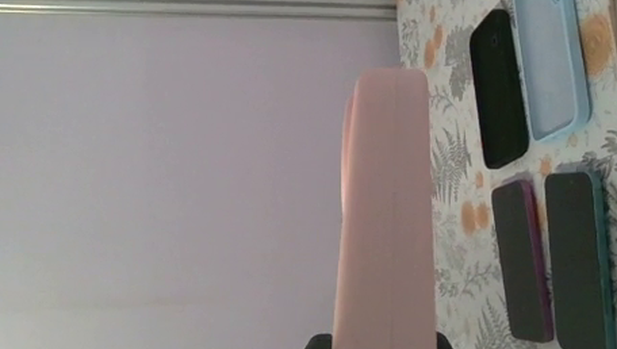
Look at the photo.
From the camera's viewpoint, the closer of the spot at pixel <382, 309> and the spot at pixel <452, 192> is the spot at pixel <382, 309>.
In the real scene, the spot at pixel <382, 309> and the spot at pixel <42, 199> are separated by 34.7 inches, point to point.
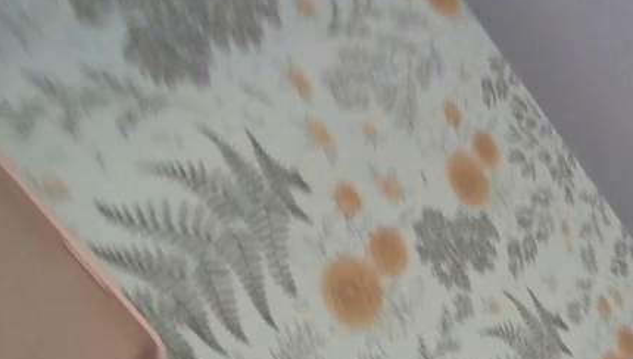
From the camera's viewpoint, the closer of the spot at pixel <624, 265> and the spot at pixel <5, 9> is the spot at pixel <5, 9>.
In the real scene, the spot at pixel <383, 350> and the spot at pixel <121, 72> are separated by 7.8 inches, point to point.
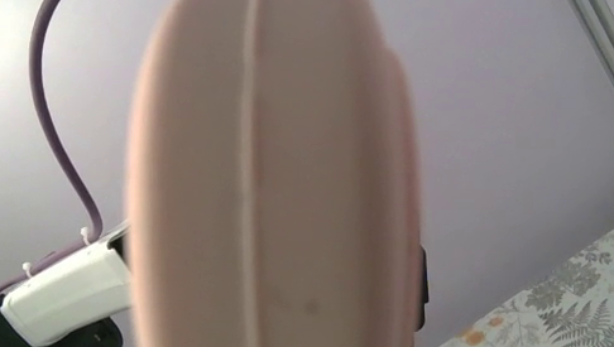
From the camera's viewpoint, the closer of the spot at pixel <545, 275> and the spot at pixel <10, 299> is the spot at pixel <10, 299>.
In the real scene, the spot at pixel <101, 52> and the spot at pixel <10, 299> are separated by 16.7 inches, point to point.
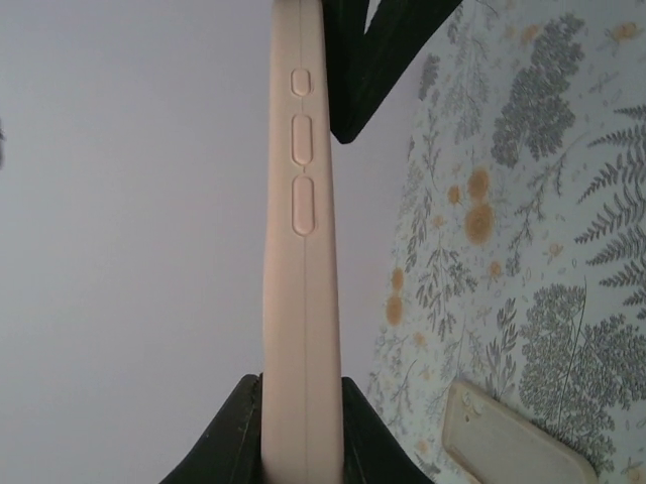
From the camera's viewpoint, the closer of the spot at pixel <258, 311> and the spot at pixel <456, 249> is the spot at pixel <456, 249>.
In the real scene, the spot at pixel <606, 120> and the spot at pixel <348, 168> are separated by 11.4 inches, point to point.
